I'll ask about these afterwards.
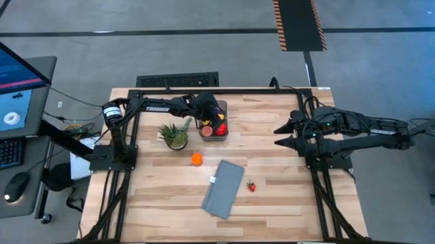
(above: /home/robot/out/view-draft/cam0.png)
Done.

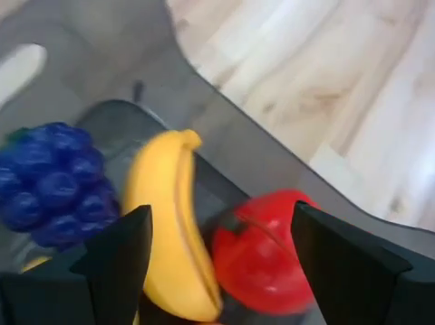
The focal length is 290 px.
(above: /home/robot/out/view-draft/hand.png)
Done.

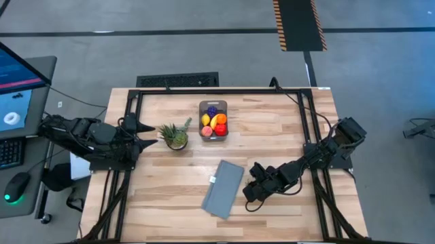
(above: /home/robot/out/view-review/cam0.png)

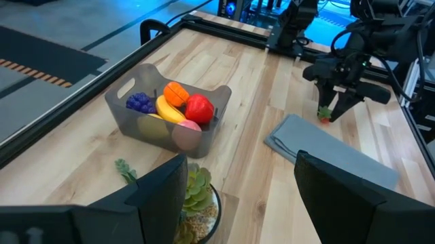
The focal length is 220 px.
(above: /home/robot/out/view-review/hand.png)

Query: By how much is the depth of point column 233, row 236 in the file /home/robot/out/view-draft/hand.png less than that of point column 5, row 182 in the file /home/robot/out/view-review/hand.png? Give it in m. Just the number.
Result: 0.192
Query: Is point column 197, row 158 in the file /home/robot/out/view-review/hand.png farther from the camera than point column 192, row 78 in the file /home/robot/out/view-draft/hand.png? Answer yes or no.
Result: Yes
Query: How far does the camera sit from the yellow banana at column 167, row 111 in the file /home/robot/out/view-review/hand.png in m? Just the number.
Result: 0.424
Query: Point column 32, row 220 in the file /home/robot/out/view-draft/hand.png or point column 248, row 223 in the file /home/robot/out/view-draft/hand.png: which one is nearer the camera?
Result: point column 32, row 220 in the file /home/robot/out/view-draft/hand.png
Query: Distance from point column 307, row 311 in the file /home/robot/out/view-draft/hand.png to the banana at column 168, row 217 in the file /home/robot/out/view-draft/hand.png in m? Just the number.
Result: 0.113
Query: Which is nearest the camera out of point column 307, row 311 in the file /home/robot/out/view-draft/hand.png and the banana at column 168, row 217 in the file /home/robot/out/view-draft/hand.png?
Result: banana at column 168, row 217 in the file /home/robot/out/view-draft/hand.png
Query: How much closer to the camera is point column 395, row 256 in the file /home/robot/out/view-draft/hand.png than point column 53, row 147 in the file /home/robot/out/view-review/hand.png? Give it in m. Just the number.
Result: 0.306
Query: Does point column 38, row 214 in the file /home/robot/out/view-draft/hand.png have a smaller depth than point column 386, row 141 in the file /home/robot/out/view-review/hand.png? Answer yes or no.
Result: Yes
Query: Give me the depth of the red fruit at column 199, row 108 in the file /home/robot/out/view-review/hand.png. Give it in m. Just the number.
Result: 0.426
